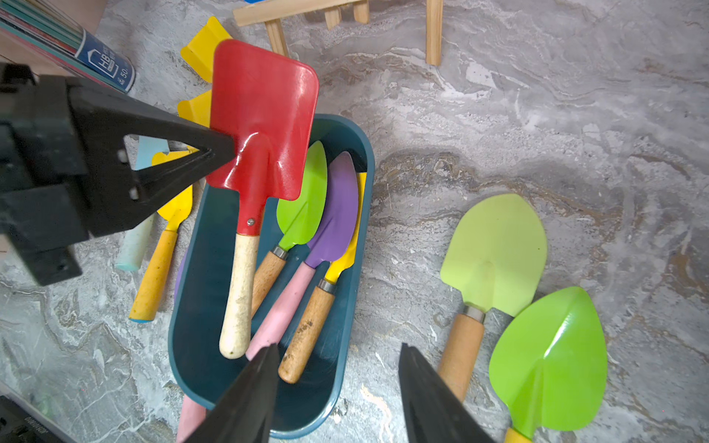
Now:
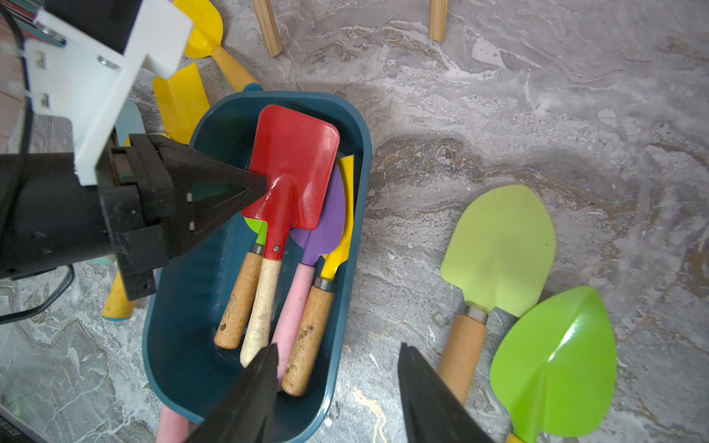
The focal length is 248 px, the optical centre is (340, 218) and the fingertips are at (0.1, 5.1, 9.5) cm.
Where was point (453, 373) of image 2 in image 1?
[453, 368]
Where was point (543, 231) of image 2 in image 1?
[535, 235]
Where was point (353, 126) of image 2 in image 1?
[358, 143]
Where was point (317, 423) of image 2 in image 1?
[323, 417]
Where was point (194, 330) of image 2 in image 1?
[212, 331]
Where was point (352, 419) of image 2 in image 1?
[359, 415]
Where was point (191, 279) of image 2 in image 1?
[209, 282]
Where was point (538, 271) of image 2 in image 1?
[531, 272]
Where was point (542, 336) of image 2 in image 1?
[536, 333]
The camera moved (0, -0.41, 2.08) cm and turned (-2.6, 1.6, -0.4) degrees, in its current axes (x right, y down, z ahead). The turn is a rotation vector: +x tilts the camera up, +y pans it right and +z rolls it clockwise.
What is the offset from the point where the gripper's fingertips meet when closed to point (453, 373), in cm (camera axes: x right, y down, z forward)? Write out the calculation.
Same point in image 1: (453, 368)
Lens distortion: small
Corrected for the turn = (453, 368) rotated by (2.6, -1.6, 0.4) degrees = (441, 352)
Parallax in y = 352 - 373 = -21 px
Pixels from centre = 352 - 218 = 134 px
Depth = (focal length * move down - pixels from centre * move ahead) / parallax = (248 * (-0.41) - 134 * 2.08) / (-21) = (-101.68 - 278.72) / (-21) = -380.4 / (-21) = 18.1 cm
Right of the camera ~ 8.3 cm
Down from the camera ~ 10.6 cm
From the fingertips = (right, down, depth) - fingertips = (8.3, 10.6, 18.1) - (0.1, 5.1, 9.5) = (8.2, 5.5, 8.6) cm
Between the fingers? no
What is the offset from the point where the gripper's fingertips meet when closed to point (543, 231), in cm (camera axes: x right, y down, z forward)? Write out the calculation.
Same point in image 1: (535, 235)
Lens distortion: small
Corrected for the turn = (535, 235) rotated by (2.6, -1.6, 0.4) degrees = (524, 225)
Parallax in x = 524 - 543 = -19 px
Pixels from centre = 524 - 340 = 184 px
Depth = (focal length * move right - pixels from centre * move ahead) / parallax = (248 * 0 - 184 * 2.08) / (-19) = (0 - 382.72) / (-19) = -382.72 / (-19) = 20.1 cm
Right of the camera = (x - centre x) * depth / focal length = (543 - 340) * 20.1 / 248 = 16.5 cm
Down from the camera = (y - centre y) * depth / focal length = (231 - 218) * 20.1 / 248 = 1.1 cm
From the fingertips = (right, down, depth) - fingertips = (16.5, 1.1, 20.1) - (0.1, 5.1, 9.5) = (16.4, -4.0, 10.6) cm
Between the fingers? no
